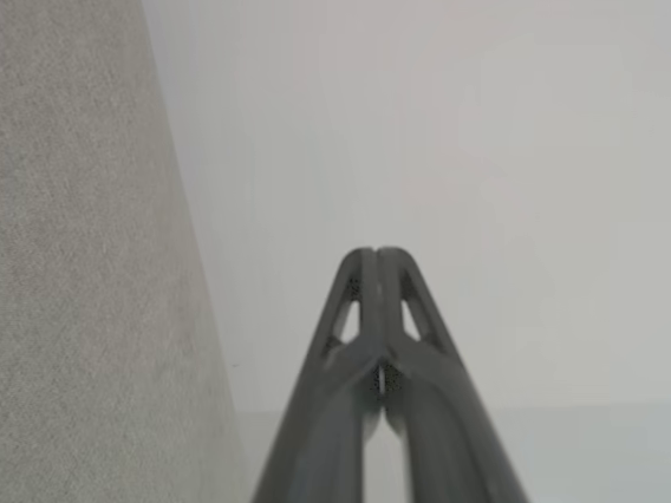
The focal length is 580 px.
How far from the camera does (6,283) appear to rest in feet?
0.702

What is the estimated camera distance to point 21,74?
22.0 centimetres

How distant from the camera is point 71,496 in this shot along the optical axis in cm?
25.0

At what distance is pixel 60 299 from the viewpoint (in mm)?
242

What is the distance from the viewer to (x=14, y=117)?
0.708 feet

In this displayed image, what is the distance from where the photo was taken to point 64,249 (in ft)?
0.802

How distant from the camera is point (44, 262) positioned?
0.233 metres
